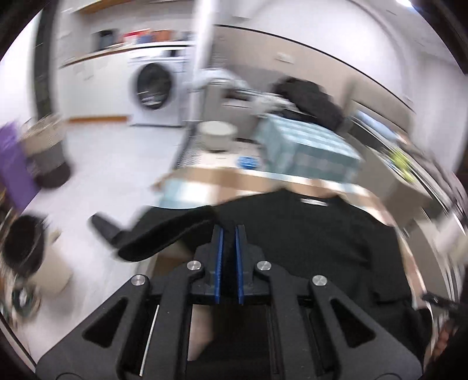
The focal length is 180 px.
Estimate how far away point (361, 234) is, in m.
0.348
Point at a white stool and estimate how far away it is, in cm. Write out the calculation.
Location: (218, 134)
Edges: (200, 136), (236, 136)
Size in the image = 236 - 200 = 36 px
Physical size ≈ 30.9 cm
Depth = focal length × physical size / size in the image = 180 × 30.9 / 36 = 154.5 cm
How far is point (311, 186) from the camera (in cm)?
51.3
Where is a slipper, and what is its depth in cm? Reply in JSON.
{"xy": [105, 228], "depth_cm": 77.7}
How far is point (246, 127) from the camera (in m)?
1.680
